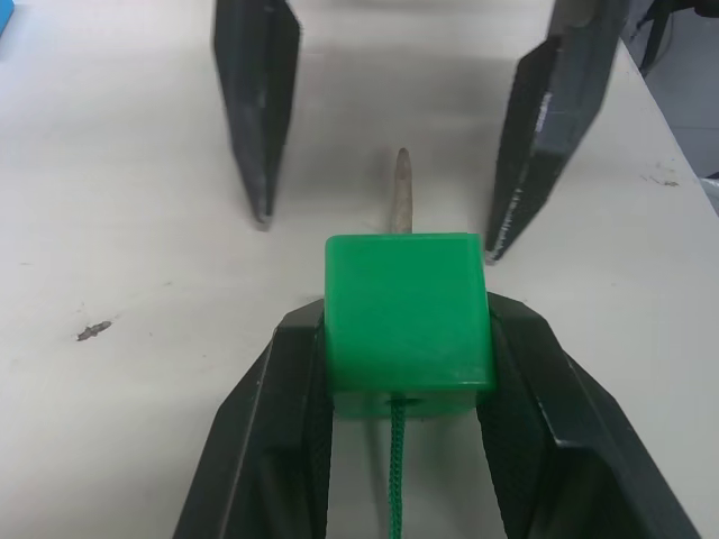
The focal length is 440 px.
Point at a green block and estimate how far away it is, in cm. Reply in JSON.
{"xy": [408, 336], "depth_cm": 7.3}
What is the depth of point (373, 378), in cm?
7.1
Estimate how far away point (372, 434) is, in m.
0.091
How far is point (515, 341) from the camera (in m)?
0.071
